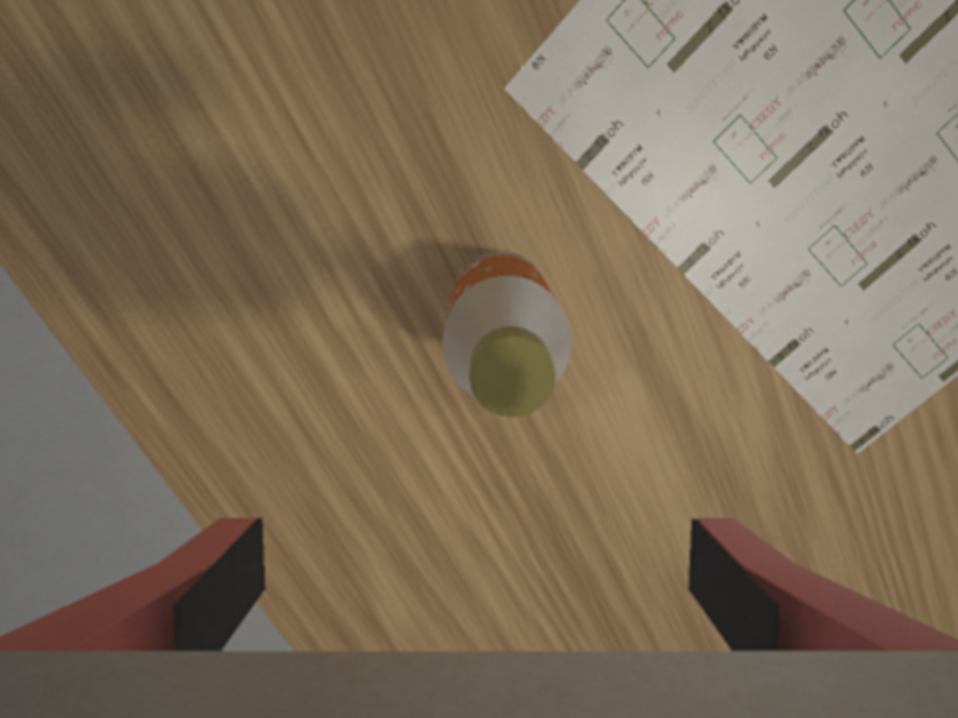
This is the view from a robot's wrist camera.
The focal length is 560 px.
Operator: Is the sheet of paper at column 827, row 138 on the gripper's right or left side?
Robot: right
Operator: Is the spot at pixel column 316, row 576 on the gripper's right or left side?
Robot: left
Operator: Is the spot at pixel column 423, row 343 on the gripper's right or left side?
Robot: left
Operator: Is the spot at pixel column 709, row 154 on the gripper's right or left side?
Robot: right
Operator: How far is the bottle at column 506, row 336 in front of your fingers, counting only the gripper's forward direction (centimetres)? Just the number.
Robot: 7.6
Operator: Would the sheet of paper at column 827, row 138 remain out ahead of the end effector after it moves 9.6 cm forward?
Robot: Yep.
